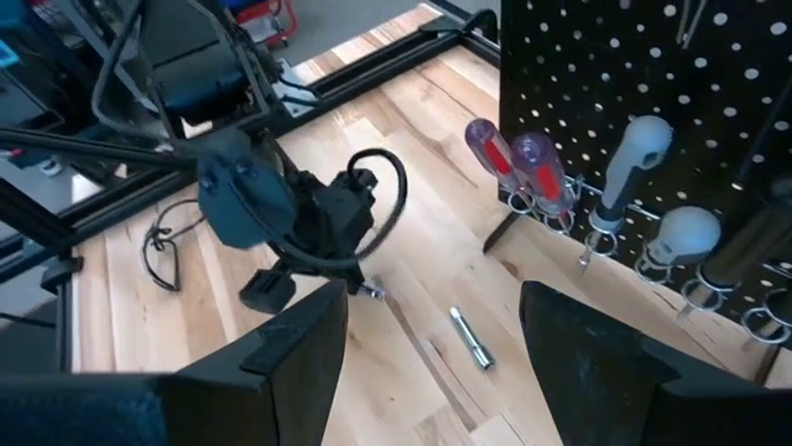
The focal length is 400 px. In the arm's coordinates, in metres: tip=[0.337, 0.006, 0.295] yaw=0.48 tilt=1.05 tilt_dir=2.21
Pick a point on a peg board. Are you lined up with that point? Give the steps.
Peg board: at (598, 68)
Going straight down, the gripper lands: below the image
Gap right in the image ≈ 0.110 m
Gap up in the image ≈ 0.208 m
Image right, in the arm's axes = (cos(yaw), sin(yaw)) = (cos(0.48), sin(0.48)) = (0.887, 0.462)
Image up, in the arm's axes = (-sin(yaw), cos(yaw)) = (-0.462, 0.887)
Move = gap right × image right + gap up × image up = 0.110 × (0.887, 0.462) + 0.208 × (-0.462, 0.887) = (0.001, 0.235) m
Goal = tip + move = (0.337, 0.006) + (0.001, 0.235) = (0.338, 0.241) m
Length of the move = √(0.001² + 0.235²) = 0.235 m
Lined up (within 0.02 m)? 0.235 ≥ 0.02, so no
